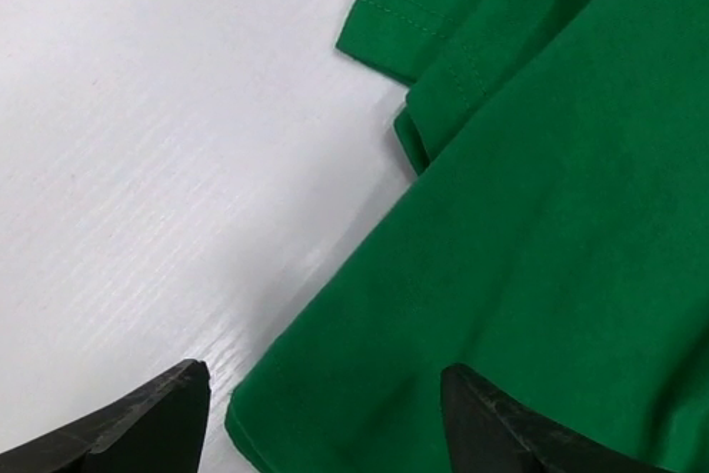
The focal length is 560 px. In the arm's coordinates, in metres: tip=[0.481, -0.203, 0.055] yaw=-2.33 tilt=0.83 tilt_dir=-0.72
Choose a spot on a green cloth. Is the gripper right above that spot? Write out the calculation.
Green cloth: at (592, 245)
Going straight down, the gripper lands at: (332, 355)
Error right in the image ≈ 0.080 m
Error up in the image ≈ 0.033 m
Image right, in the arm's axes = (cos(yaw), sin(yaw)) = (cos(-2.33), sin(-2.33)) = (-0.688, -0.725)
Image up, in the arm's axes = (-sin(yaw), cos(yaw)) = (0.725, -0.688)
Move = error right × image right + error up × image up = 0.080 × (-0.688, -0.725) + 0.033 × (0.725, -0.688) = (-0.031, -0.081) m
Target = tip + move = (0.481, -0.203) + (-0.031, -0.081) = (0.450, -0.284) m
Distance to move = √((-0.031)² + (-0.081)²) = 0.087 m
Lined up (within 0.02 m)? 0.087 ≥ 0.02, so no
